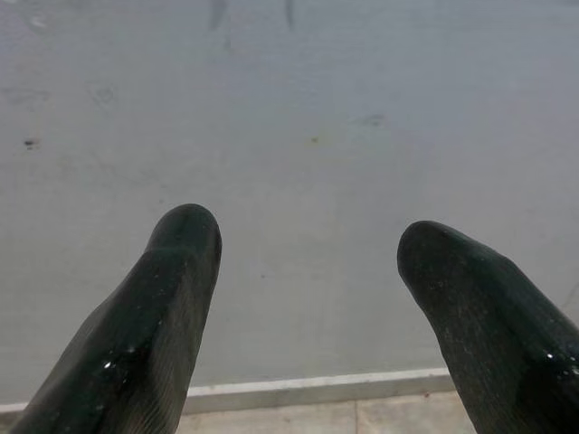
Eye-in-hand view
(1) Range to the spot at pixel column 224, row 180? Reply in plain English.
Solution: I'd estimate 19.1 inches.
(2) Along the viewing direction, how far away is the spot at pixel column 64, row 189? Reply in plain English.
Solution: It's about 18.5 inches away.
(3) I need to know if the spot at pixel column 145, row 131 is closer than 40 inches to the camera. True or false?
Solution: true
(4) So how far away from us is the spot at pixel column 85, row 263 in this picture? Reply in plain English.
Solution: Estimated at 21.3 inches.
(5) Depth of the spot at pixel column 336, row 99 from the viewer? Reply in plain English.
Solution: Estimated at 17.3 inches.
